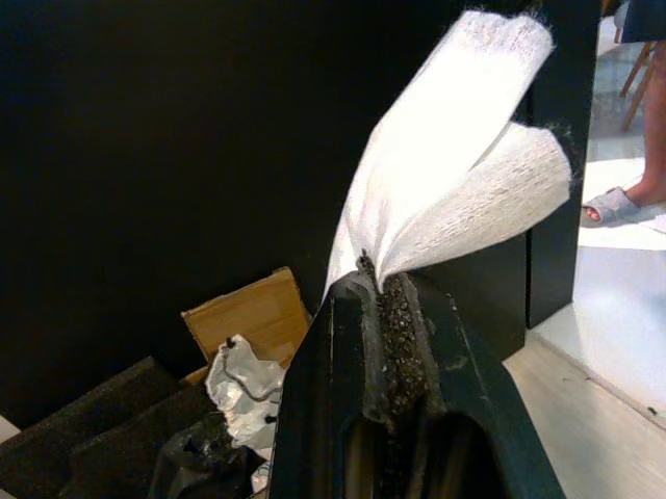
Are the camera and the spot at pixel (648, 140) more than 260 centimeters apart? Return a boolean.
False
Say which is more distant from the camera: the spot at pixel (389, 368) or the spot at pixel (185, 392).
The spot at pixel (185, 392).
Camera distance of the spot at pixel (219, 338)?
Roughly 57.2 centimeters.
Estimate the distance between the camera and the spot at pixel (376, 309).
Roughly 7.5 centimeters.
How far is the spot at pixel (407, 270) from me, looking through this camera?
Roughly 8.4 centimeters.
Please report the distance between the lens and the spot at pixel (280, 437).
Roughly 6.3 centimeters.
